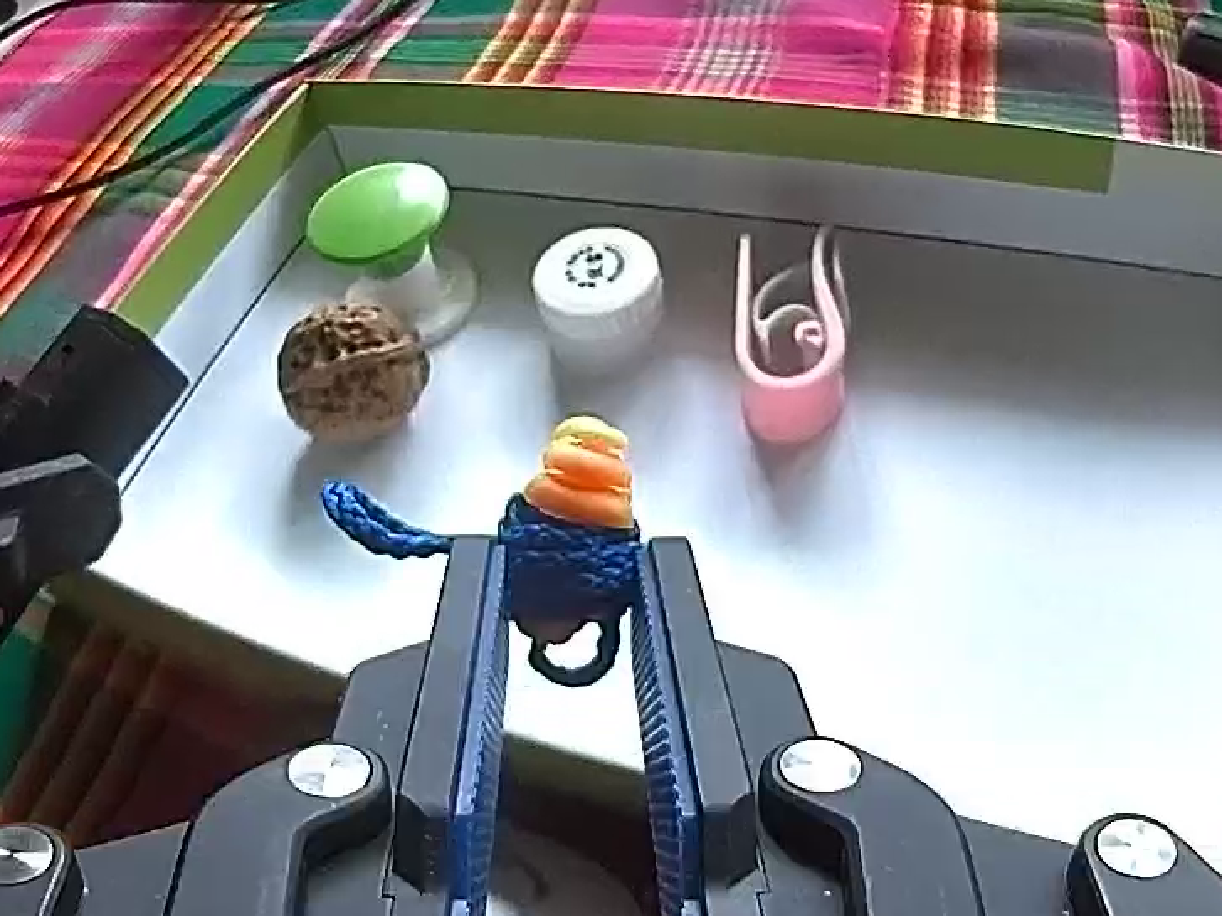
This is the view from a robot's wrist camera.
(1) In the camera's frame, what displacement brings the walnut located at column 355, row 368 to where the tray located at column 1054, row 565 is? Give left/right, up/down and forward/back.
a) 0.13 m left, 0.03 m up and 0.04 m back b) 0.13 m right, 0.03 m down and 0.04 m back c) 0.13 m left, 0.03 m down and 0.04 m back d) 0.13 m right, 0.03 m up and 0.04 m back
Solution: b
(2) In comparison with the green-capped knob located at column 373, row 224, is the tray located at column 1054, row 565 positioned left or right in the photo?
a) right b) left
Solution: a
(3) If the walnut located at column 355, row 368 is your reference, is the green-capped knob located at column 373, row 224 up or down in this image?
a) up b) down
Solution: a
